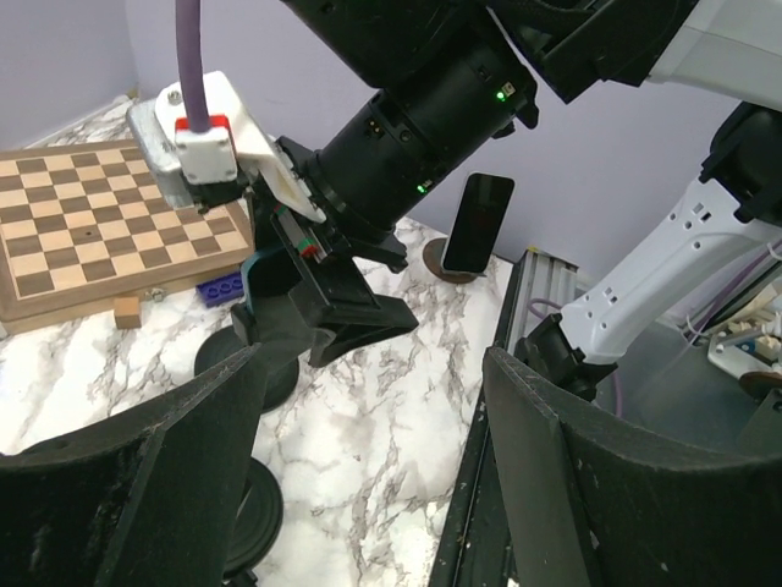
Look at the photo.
Drawing a vertical line through the phone at (486, 195), how many of the wood block at (126, 306) and the phone at (486, 195) lie strictly to its right in the picture: none or one? Return JSON.
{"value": "none"}
If the photo were rotated 90 degrees counterclockwise, would the phone at (486, 195) appear below or above the wood block at (126, 306)? Return JSON.
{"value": "above"}
Using top-left origin pixel coordinates, which of the wood block at (126, 306) or the phone at (486, 195) has the maximum vertical coordinate? Return JSON.
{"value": "the wood block"}
